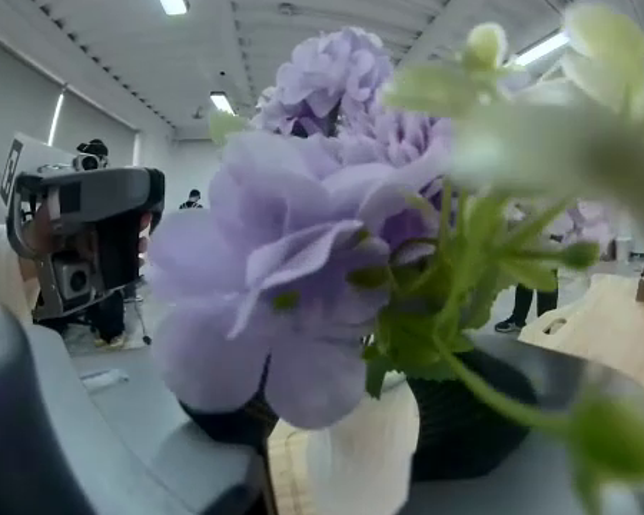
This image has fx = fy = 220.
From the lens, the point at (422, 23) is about 1128 millimetres away.
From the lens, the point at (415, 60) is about 1499 millimetres away.
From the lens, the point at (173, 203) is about 3810 millimetres away.
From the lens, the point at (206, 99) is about 2660 millimetres away.
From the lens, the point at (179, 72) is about 1914 millimetres away.
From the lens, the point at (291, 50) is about 1707 millimetres away.
